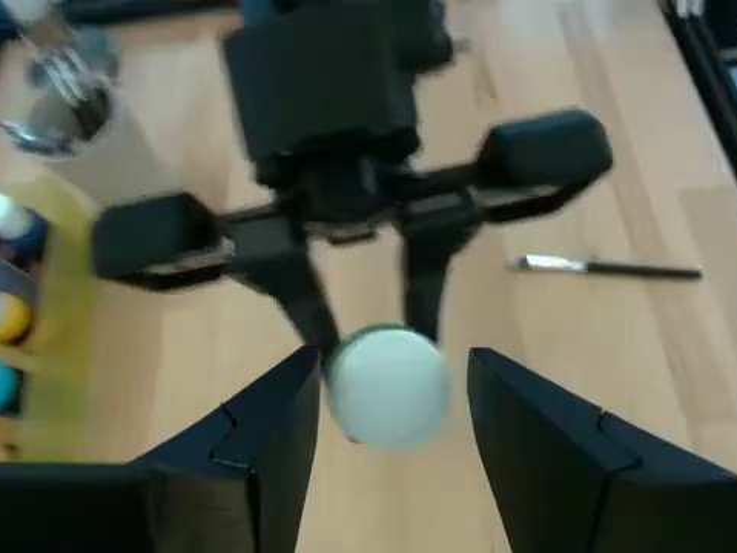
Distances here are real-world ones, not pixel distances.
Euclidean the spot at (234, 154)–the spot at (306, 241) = 31.2 cm
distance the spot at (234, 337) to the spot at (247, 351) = 1.7 cm
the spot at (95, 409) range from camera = 37.4 cm
